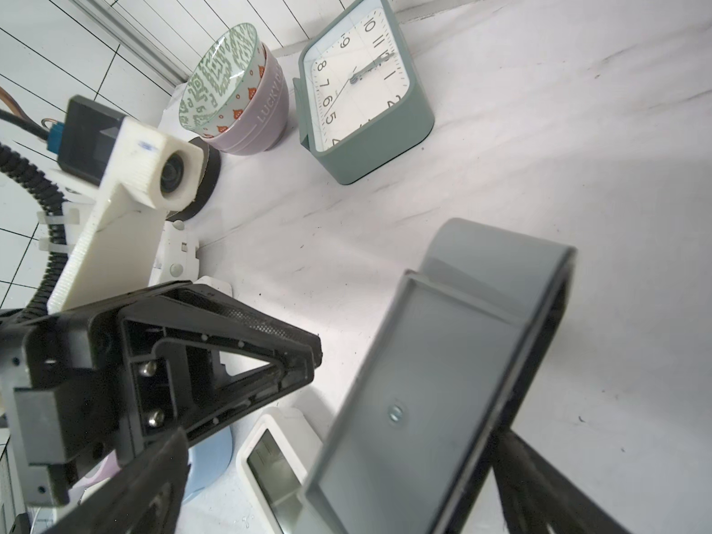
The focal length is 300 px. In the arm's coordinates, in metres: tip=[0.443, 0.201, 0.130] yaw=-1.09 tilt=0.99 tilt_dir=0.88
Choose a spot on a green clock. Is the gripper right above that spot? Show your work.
Green clock: pixel (365, 114)
Where the gripper would land: (438, 431)
Gap right in the picture ≈ -0.021 m
Gap up in the picture ≈ 0.216 m
Picture right, in the arm's axes = (cos(yaw), sin(yaw)) = (cos(-1.09), sin(-1.09)) = (0.462, -0.887)
Picture up, in the arm's axes = (-sin(yaw), cos(yaw)) = (0.887, 0.462)
Move = gap right × picture right + gap up × picture up = -0.021 × (0.462, -0.887) + 0.216 × (0.887, 0.462) = (0.182, 0.118) m
Target = tip + move = (0.443, 0.201) + (0.182, 0.118) = (0.625, 0.319) m
Length of the move = √(0.182² + 0.118²) = 0.217 m
Lined up (within 0.02 m)? 0.217 ≥ 0.02, so no
